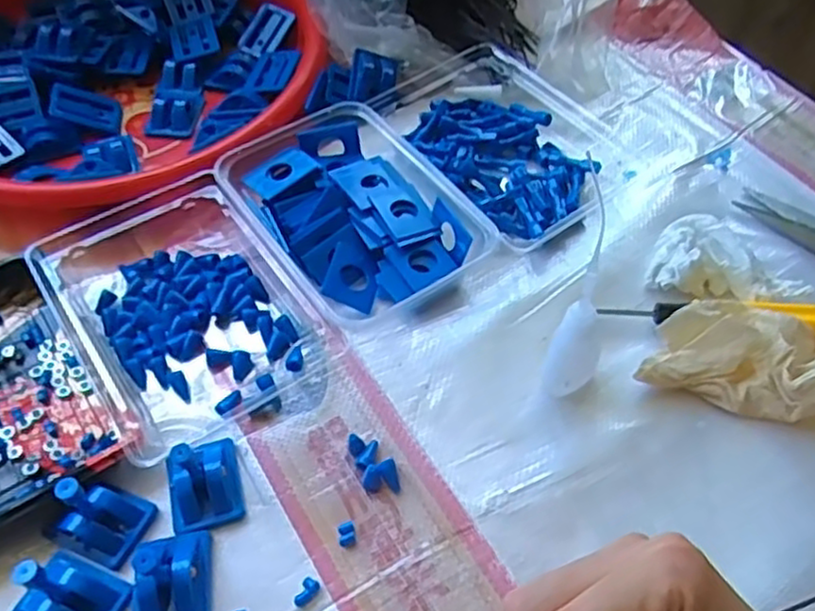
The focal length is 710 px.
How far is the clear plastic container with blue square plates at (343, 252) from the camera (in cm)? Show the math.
Opposite edges: (286, 125), (429, 305)
Physical size ≈ 14.5 cm
Size in pixels = √((429 - 286)² + (305 - 125)²) = 230 px
Distance from the camera = focal length × physical size / size in pixels = 710 × 14.5 / 230 = 44.8 cm
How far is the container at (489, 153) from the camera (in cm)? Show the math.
Opposite edges: (422, 71), (579, 218)
Physical size ≈ 15.2 cm
Size in pixels = √((579 - 422)² + (218 - 71)²) = 215 px
Distance from the camera = focal length × physical size / size in pixels = 710 × 15.2 / 215 = 50.2 cm
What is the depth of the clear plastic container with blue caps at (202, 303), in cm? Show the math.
Opposite edges: (149, 194), (274, 432)
Physical size ≈ 15.7 cm
Size in pixels = √((274 - 149)² + (432 - 194)²) = 269 px
Distance from the camera = focal length × physical size / size in pixels = 710 × 15.7 / 269 = 41.4 cm
